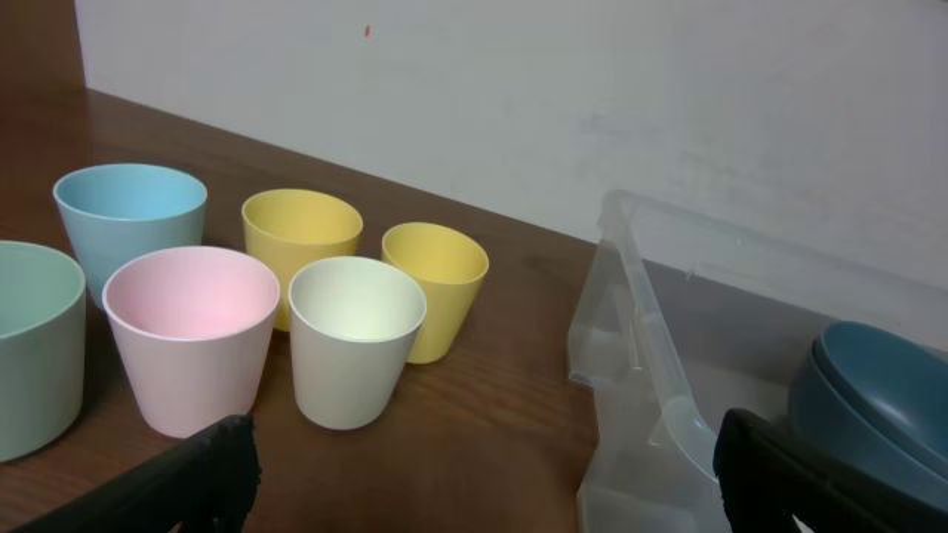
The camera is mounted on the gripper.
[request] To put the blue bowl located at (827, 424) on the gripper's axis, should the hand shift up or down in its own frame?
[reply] Down.
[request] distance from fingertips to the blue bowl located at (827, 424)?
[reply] 34.1cm.
